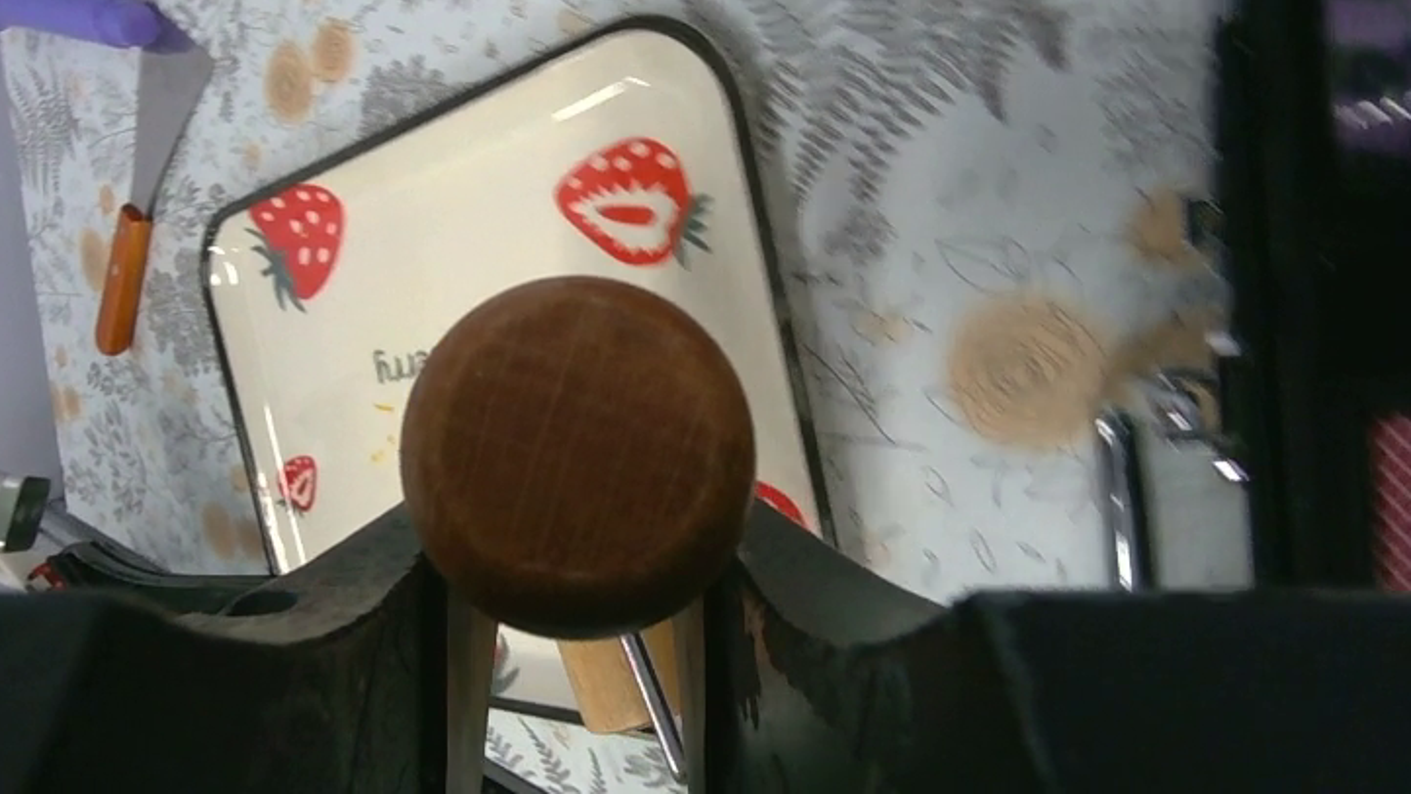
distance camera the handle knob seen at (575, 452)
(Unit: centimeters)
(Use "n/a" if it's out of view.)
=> 8.0 centimeters
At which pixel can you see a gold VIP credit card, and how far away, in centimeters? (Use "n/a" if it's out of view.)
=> n/a
